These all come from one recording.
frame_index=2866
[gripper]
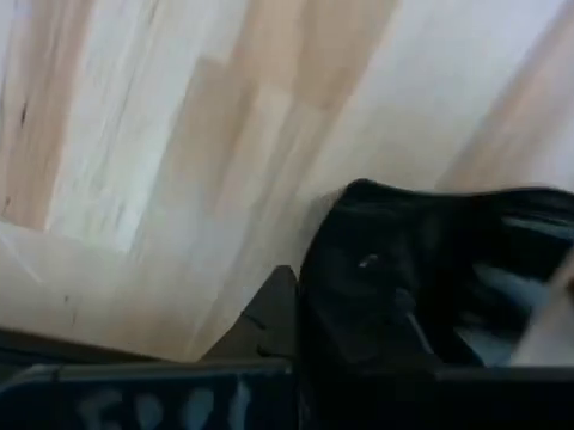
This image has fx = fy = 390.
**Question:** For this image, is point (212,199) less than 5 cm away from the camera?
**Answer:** nope

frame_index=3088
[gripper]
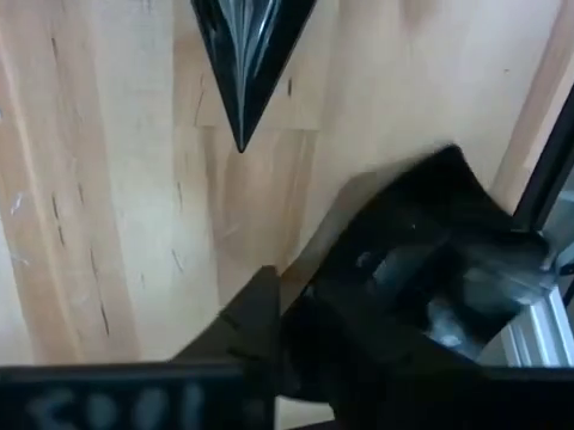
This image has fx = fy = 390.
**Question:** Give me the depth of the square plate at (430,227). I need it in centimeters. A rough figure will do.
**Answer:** 13

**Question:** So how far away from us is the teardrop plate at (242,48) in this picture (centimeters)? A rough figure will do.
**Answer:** 8

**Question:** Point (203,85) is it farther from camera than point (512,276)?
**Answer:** nope

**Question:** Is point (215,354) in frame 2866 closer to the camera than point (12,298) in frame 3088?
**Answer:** yep

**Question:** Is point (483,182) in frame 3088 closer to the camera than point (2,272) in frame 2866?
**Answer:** nope

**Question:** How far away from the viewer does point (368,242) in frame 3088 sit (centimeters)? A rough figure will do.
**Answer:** 13

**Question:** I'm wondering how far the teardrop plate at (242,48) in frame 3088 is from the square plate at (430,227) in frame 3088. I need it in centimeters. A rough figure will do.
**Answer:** 9

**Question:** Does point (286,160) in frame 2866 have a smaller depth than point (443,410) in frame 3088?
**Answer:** nope

